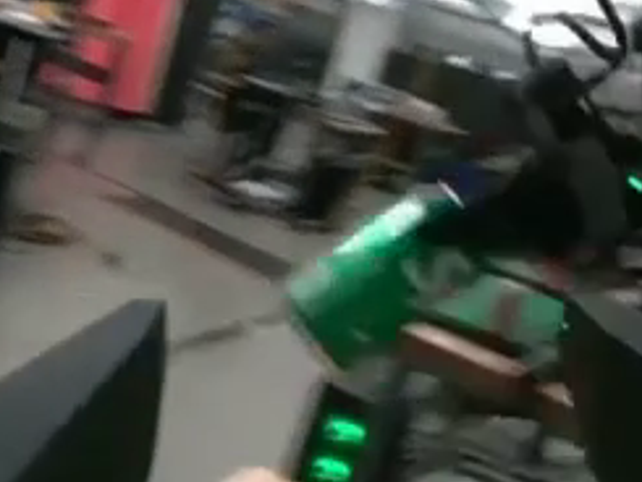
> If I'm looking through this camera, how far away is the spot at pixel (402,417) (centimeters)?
About 203.8 centimeters.
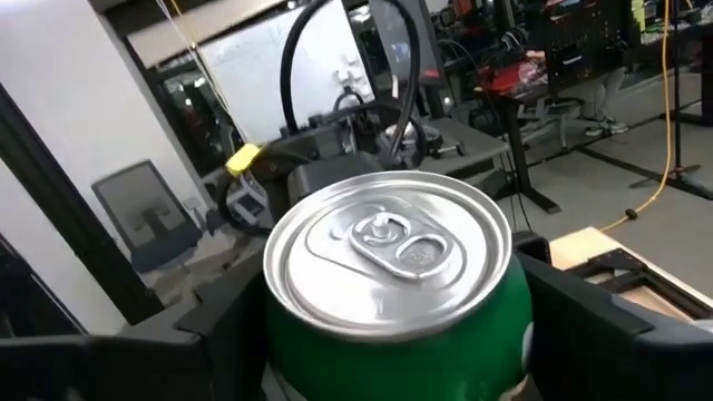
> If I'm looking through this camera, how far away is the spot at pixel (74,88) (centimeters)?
About 273.1 centimeters.
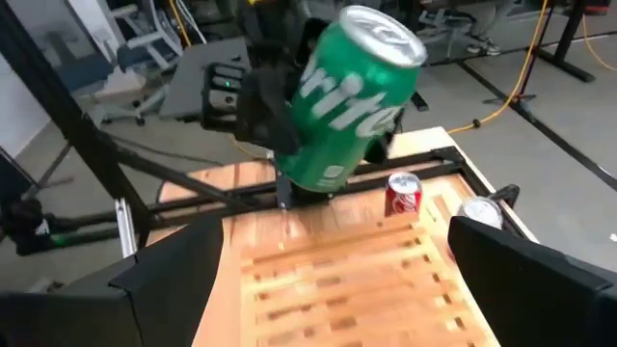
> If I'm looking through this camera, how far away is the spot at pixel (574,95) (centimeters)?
About 237.0 centimeters.
